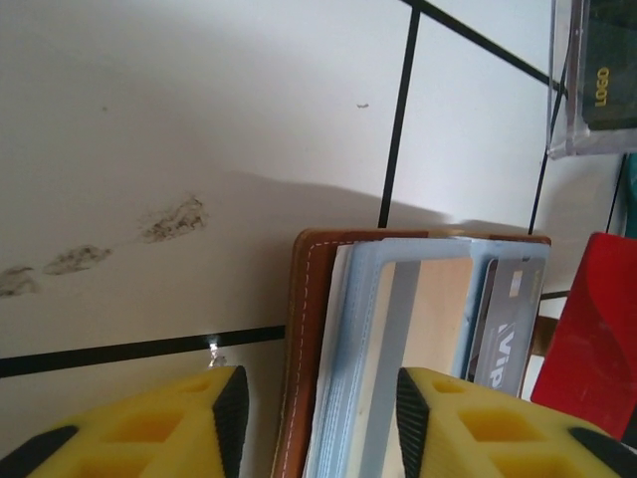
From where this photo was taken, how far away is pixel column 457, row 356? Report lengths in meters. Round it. I'd estimate 0.14 m.
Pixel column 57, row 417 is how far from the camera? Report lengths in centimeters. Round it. 8 cm or so.
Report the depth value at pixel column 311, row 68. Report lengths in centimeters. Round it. About 10 cm from the camera.
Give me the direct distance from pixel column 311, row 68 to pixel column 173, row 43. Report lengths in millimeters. roughly 35 mm
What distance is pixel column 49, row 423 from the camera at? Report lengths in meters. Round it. That's 0.08 m.
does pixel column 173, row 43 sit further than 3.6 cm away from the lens Yes
